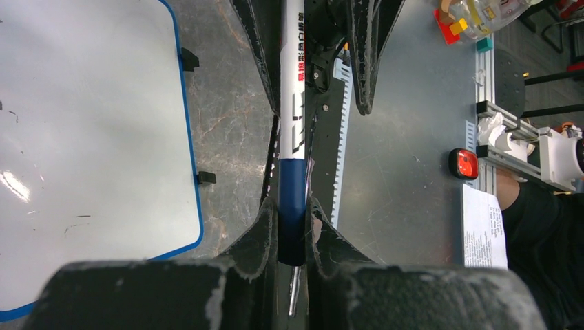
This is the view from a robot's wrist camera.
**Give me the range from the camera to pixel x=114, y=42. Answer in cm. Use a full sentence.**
The picture puts pixel x=114, y=42 at a depth of 27.8 centimetres.

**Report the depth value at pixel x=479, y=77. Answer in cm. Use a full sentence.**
From the lens, pixel x=479, y=77 is about 75.3 centimetres away.

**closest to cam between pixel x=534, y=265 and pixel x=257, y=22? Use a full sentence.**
Of pixel x=257, y=22 and pixel x=534, y=265, the one nearer the lens is pixel x=257, y=22.

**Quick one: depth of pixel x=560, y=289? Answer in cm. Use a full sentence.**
The camera depth at pixel x=560, y=289 is 82.9 centimetres.

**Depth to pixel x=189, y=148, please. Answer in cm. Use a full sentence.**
Pixel x=189, y=148 sits 35.9 centimetres from the camera.

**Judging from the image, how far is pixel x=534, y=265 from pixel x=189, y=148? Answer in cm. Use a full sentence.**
The actual distance between pixel x=534, y=265 and pixel x=189, y=148 is close to 101.5 centimetres.

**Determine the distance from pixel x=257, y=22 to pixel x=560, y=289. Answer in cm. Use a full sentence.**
The estimated distance from pixel x=560, y=289 to pixel x=257, y=22 is 111.2 centimetres.

